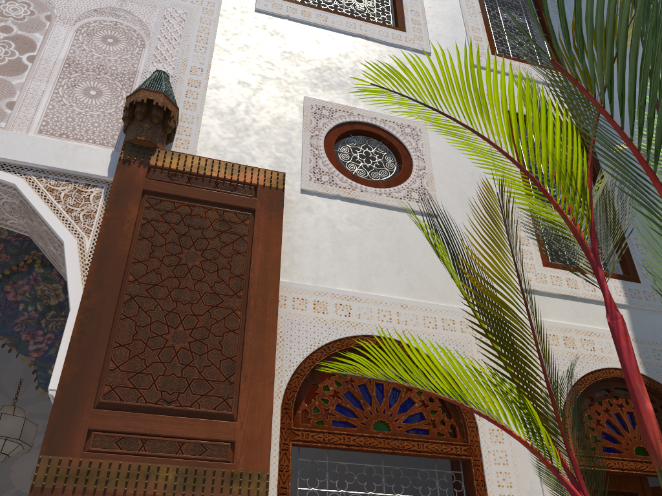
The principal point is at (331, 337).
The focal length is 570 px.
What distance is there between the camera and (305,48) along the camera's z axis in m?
2.63

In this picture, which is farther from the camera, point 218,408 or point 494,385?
point 218,408

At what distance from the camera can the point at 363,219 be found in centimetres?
218

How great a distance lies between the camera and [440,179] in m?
2.41

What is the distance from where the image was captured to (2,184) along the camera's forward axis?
1.85 metres

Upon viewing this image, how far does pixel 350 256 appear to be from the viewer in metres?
2.07

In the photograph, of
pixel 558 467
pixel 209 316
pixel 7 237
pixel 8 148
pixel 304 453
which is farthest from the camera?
pixel 304 453

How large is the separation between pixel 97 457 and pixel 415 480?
3.12m

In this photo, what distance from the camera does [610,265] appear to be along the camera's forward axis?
261 cm

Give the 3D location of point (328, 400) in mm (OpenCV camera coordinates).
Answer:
(-7, 196, 1769)

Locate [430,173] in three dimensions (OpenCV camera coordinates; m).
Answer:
(0.42, -0.70, 2.40)

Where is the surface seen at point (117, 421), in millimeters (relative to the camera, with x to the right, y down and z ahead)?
(-560, 221, 1485)

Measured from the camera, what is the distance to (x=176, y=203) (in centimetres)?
190

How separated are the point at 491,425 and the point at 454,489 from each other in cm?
26

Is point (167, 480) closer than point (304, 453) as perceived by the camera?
Yes

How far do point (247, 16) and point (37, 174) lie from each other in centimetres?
135

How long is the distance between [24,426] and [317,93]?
2.11 meters

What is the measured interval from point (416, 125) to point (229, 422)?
66.0 inches

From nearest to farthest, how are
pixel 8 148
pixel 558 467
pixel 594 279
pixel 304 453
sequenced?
pixel 558 467 < pixel 8 148 < pixel 594 279 < pixel 304 453

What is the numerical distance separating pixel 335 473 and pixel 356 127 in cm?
249

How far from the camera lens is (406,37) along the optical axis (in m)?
2.88

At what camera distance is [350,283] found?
2002 mm

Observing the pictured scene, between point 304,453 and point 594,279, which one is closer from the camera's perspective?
point 594,279
